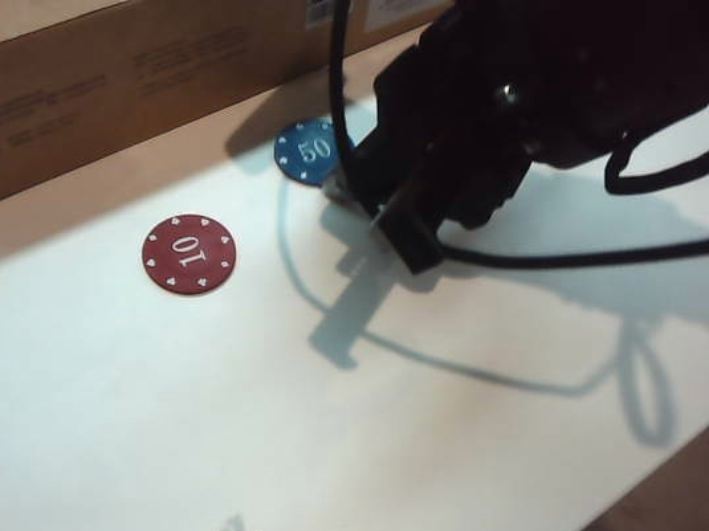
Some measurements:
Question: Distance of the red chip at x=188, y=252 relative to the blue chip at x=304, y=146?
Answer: 7.9 cm

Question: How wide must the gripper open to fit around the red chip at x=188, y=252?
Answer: Roughly 3.8 cm.

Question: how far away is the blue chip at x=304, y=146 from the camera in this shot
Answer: Roughly 28.3 cm.

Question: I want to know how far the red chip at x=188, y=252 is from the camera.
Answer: 25.1 cm.

